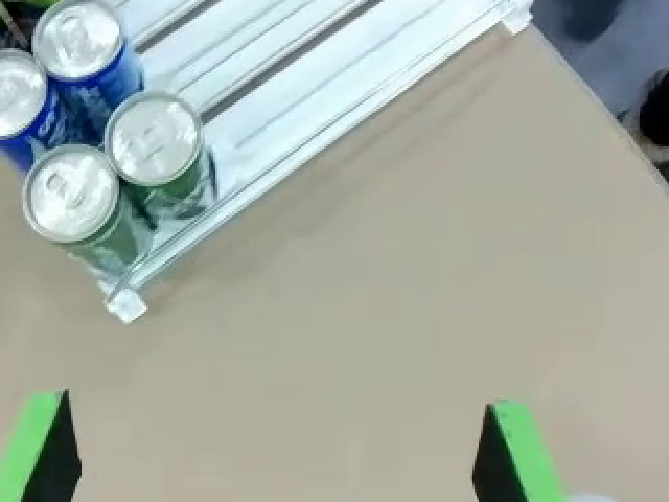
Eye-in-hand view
> does the camera sit more than 30 inches from the spot at column 580, row 484
Format: JSON
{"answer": false}
> The spot at column 172, row 145 and the spot at column 178, row 494: which one is nearer to the camera? Format: JSON
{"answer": "spot at column 172, row 145"}
> quick q: the spot at column 437, row 34 under 40 inches from the cam? Format: JSON
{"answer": true}
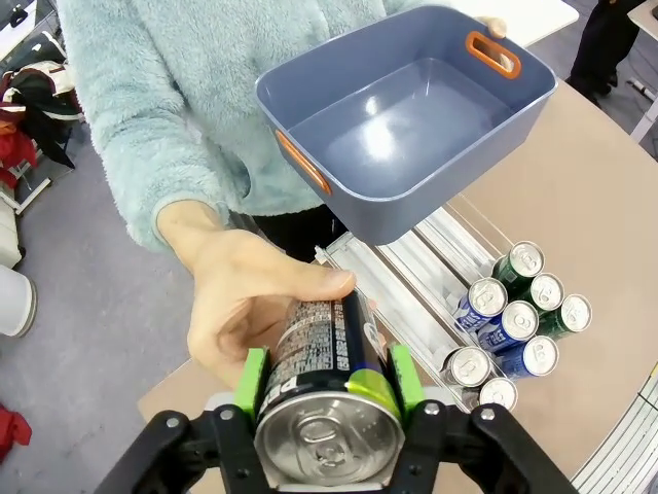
> does the camera sit more than 30 inches from the spot at column 161, row 16
Format: JSON
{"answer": false}
> The spot at column 432, row 353 and the spot at column 209, row 303: which one is nearer to the camera? Format: JSON
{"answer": "spot at column 209, row 303"}
> quick q: the spot at column 341, row 379 under 3 inches from the cam? Format: JSON
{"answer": false}
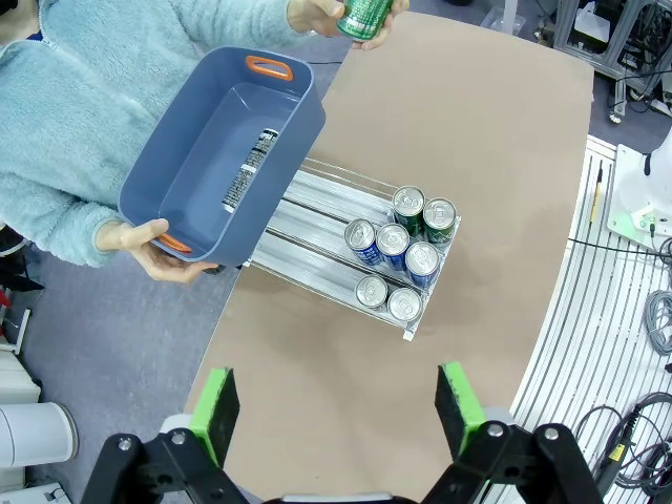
> does the camera sit more than 50 inches from the spot at column 117, row 105
Format: JSON
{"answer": false}
> The spot at column 525, row 26 and the spot at column 439, row 55: which one is nearer to the camera? Format: JSON
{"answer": "spot at column 439, row 55"}
> quick q: the spot at column 120, row 285 under 60 inches from the cam? Format: JSON
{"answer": false}
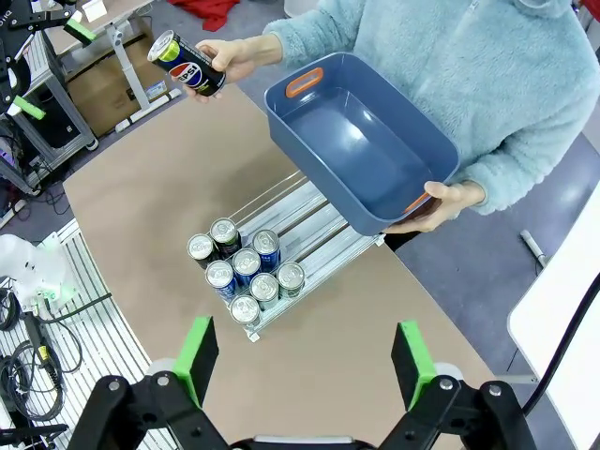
> does the camera sit more than 30 inches from the spot at column 461, row 275
Format: JSON
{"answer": true}
> The spot at column 22, row 149 and the spot at column 266, row 179: which one is nearer to the camera? Format: JSON
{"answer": "spot at column 266, row 179"}
> quick q: the spot at column 9, row 265 under 40 inches from the cam? Format: JSON
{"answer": true}
